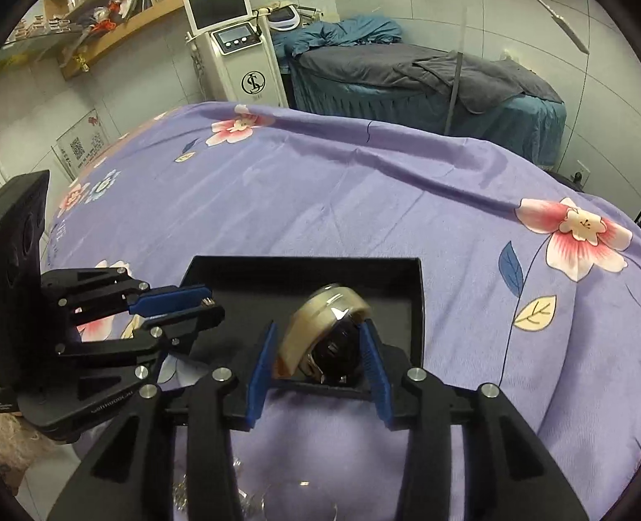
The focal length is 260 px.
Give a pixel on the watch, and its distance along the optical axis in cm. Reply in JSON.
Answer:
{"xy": [330, 336], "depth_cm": 12.7}

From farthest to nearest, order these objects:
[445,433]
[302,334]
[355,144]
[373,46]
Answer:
[373,46] → [355,144] → [302,334] → [445,433]

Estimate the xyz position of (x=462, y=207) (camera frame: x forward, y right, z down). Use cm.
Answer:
(24.1, 15.4, -5.8)

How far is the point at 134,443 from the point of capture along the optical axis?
4.4 cm

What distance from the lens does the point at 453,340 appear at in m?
0.167

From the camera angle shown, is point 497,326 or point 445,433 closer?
point 445,433

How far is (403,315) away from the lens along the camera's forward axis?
7.45 inches

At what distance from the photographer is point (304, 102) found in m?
1.473

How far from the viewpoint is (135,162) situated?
0.514 meters

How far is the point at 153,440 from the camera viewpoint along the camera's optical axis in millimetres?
45

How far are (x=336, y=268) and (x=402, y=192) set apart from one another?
145 millimetres

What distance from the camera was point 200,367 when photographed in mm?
194

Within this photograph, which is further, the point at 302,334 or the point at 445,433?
the point at 302,334

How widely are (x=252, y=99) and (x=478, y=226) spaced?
1.347m

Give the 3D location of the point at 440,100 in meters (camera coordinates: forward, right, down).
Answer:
(0.552, 0.339, -0.448)

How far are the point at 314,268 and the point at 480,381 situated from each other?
15.4 cm

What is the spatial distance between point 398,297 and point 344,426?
108mm

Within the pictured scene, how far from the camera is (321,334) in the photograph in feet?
0.398
